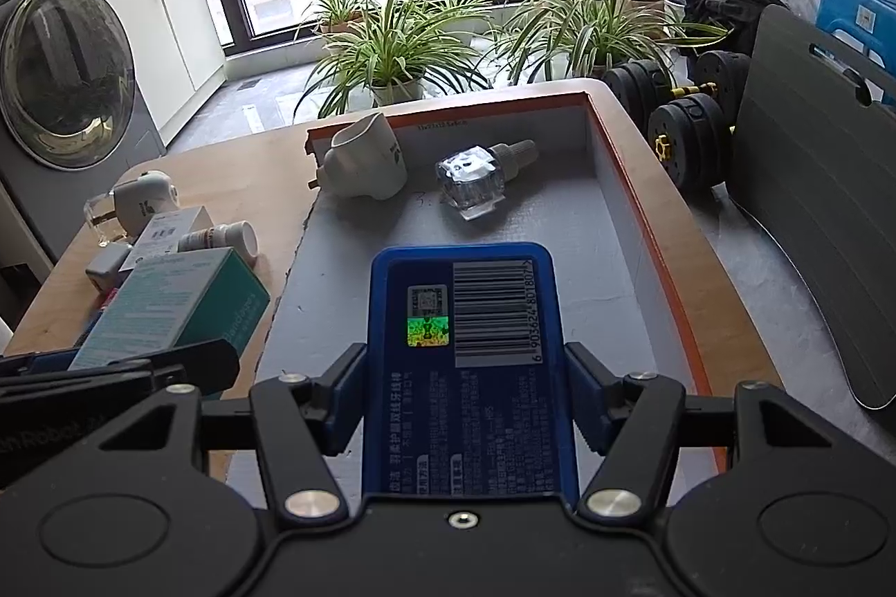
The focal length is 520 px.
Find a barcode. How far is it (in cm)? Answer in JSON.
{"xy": [496, 328], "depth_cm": 13.3}
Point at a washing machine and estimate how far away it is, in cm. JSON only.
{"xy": [70, 103], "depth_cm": 96.0}
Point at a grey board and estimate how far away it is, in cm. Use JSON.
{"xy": [892, 222], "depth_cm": 47.7}
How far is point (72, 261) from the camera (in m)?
0.409
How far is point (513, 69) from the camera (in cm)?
115.5
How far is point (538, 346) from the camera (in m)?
0.129
